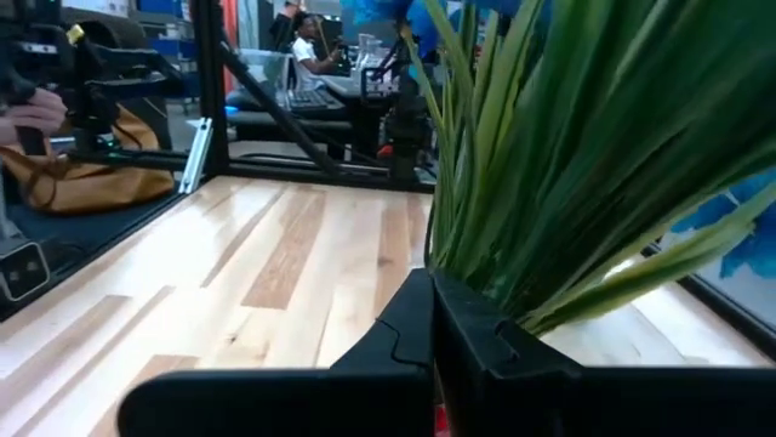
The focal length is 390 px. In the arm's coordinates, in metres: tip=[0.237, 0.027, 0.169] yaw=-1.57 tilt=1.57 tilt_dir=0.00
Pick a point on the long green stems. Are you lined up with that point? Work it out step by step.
Long green stems: pixel (571, 170)
Going straight down, the gripper lands: below the image
Gap right in the image ≈ 0.031 m
Gap up in the image ≈ 0.001 m
Image right, in the arm's axes = (cos(yaw), sin(yaw)) = (cos(-1.57), sin(-1.57)) = (0.001, -1.000)
Image up, in the arm's axes = (-sin(yaw), cos(yaw)) = (1.000, 0.001)
Move = gap right * image right + gap up * image up = 0.031 * (0.001, -1.000) + 0.001 * (1.000, 0.001) = (0.001, -0.031) m
Target = tip + move = (0.237, 0.027) + (0.001, -0.031) = (0.238, -0.004) m
Length of the move = sqrt(0.001^2 + (-0.031)^2) = 0.031 m
Lined up (within 0.02 m)? 0.031 >= 0.02, so no
